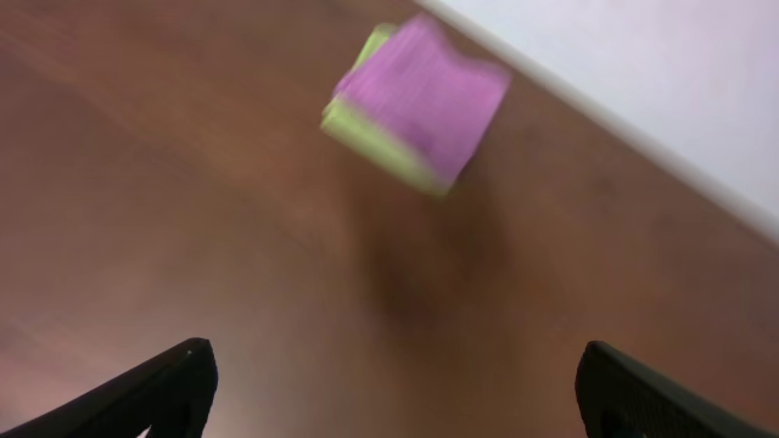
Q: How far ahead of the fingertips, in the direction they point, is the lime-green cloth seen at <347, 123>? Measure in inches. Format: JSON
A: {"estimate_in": 13.9}
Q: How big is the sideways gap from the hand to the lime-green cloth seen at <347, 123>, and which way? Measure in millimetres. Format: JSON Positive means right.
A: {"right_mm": -49}
